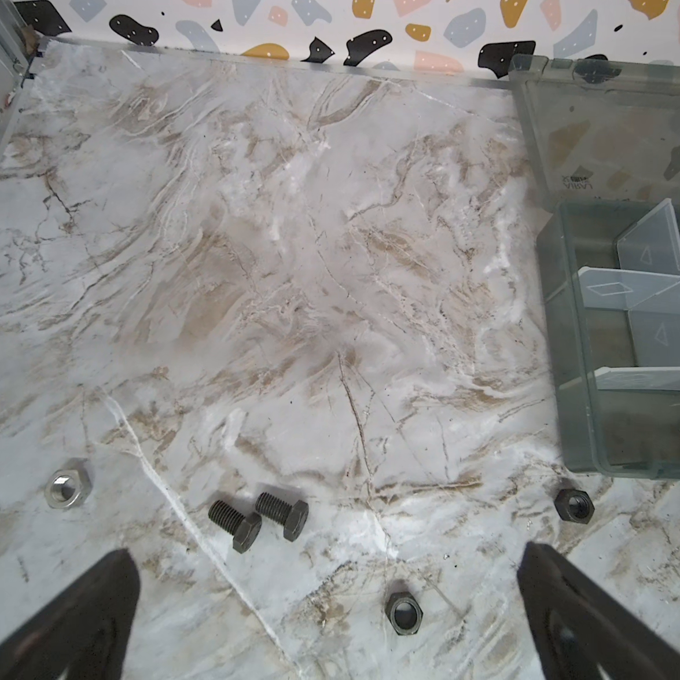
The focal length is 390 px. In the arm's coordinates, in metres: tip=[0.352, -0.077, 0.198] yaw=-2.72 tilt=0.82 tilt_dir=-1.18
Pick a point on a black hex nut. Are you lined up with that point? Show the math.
Black hex nut: at (571, 502)
Spot straight below the gripper: (318, 530)
Offset right in the image ≈ 0.183 m
Offset up in the image ≈ 0.015 m
Image right, in the arm's axes = (cos(yaw), sin(yaw)) = (cos(-2.72), sin(-2.72)) = (-0.912, -0.409)
Image up, in the arm's axes = (-sin(yaw), cos(yaw)) = (0.409, -0.912)
Move = offset right · image right + offset up · image up = 0.183 · (-0.912, -0.409) + 0.015 · (0.409, -0.912) = (-0.161, -0.089) m
Target = tip + move = (0.352, -0.077) + (-0.161, -0.089) = (0.191, -0.166) m
Length of the move = √((-0.161)² + (-0.089)²) = 0.184 m
Lined up (within 0.02 m)? 0.184 ≥ 0.02, so no
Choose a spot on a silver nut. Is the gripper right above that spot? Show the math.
Silver nut: at (69, 483)
Spot straight below the gripper: (318, 530)
Offset right in the image ≈ -0.175 m
Offset up in the image ≈ 0.032 m
Image right, in the arm's axes = (cos(yaw), sin(yaw)) = (cos(-2.72), sin(-2.72)) = (-0.912, -0.409)
Image up, in the arm's axes = (-sin(yaw), cos(yaw)) = (0.409, -0.912)
Move = offset right · image right + offset up · image up = -0.175 · (-0.912, -0.409) + 0.032 · (0.409, -0.912) = (0.173, 0.042) m
Target = tip + move = (0.352, -0.077) + (0.173, 0.042) = (0.525, -0.035) m
Length of the move = √(0.173² + 0.042²) = 0.178 m
Lined up (within 0.02 m)? 0.178 ≥ 0.02, so no
